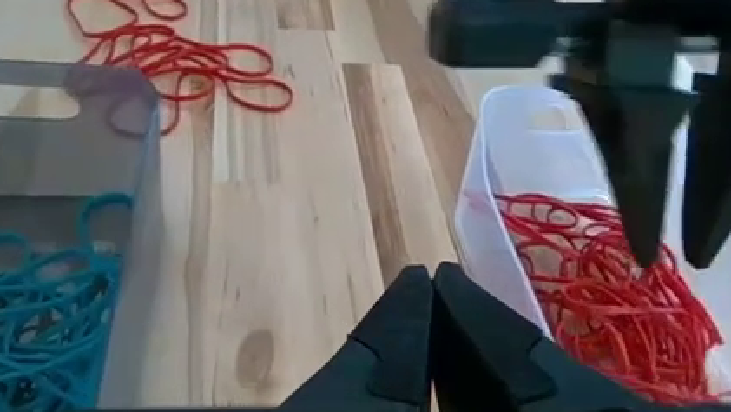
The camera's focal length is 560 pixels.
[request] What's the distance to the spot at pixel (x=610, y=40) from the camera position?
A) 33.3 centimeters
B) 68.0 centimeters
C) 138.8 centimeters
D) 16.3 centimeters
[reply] D
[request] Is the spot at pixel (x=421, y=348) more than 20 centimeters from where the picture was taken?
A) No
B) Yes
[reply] A
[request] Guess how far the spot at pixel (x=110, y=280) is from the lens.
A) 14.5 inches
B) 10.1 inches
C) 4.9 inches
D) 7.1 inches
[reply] B
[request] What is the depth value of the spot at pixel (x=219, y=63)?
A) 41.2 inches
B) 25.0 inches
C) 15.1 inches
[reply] C
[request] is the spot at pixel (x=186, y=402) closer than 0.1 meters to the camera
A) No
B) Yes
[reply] A
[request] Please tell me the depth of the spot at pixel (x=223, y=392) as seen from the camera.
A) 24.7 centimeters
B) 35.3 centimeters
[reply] A
